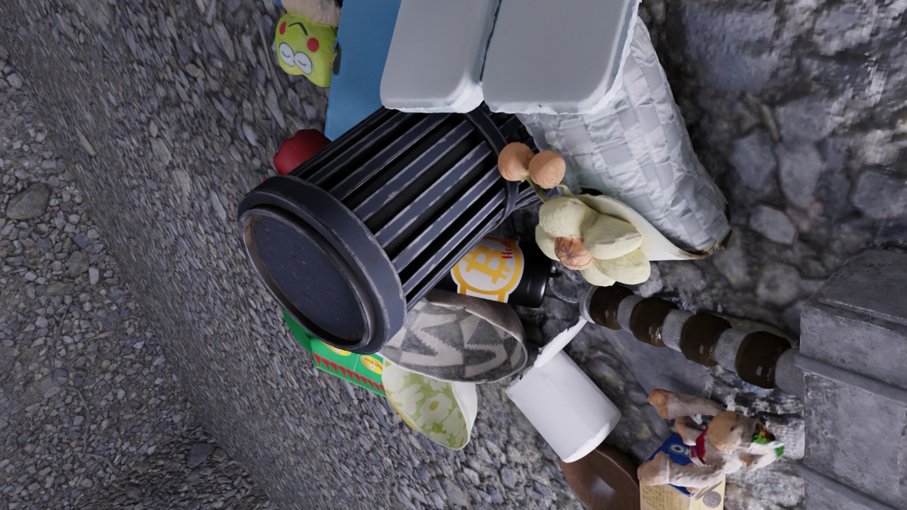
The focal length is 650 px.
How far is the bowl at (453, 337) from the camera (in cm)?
70.6
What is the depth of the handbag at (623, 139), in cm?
43.6
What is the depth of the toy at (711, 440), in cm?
53.0
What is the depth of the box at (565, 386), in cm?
62.7
